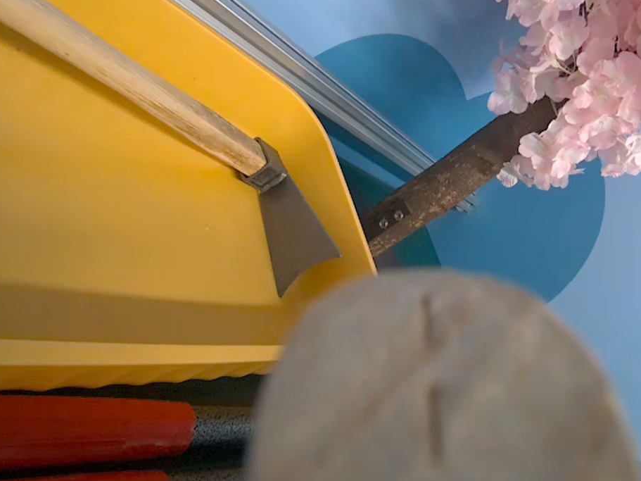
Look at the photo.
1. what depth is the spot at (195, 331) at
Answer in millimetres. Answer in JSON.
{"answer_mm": 322}
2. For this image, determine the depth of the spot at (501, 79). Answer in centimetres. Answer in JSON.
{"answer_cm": 41.6}
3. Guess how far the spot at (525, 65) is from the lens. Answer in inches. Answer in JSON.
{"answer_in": 15.8}
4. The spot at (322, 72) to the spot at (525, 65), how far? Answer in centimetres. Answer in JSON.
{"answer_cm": 19.7}
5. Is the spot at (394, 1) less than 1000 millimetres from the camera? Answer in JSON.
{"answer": true}
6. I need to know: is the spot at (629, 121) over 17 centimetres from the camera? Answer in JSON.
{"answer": true}
